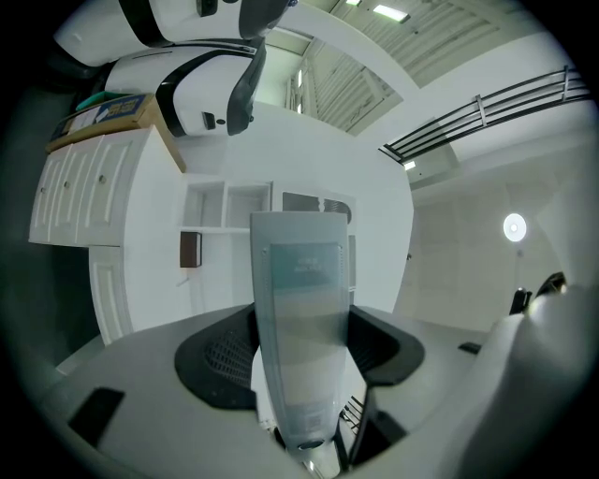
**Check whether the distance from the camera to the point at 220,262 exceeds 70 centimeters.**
yes

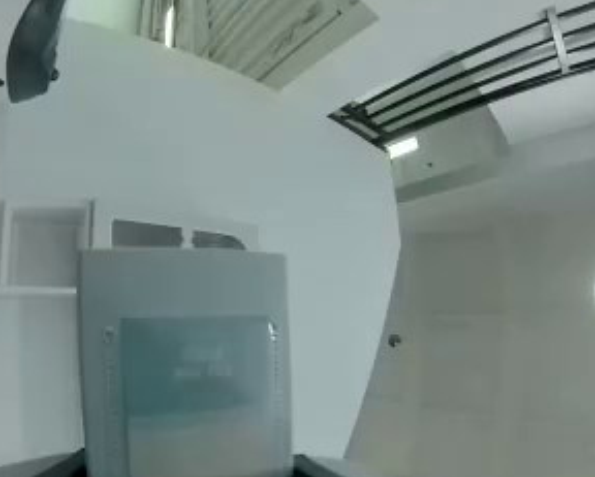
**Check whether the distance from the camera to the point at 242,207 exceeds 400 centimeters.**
no

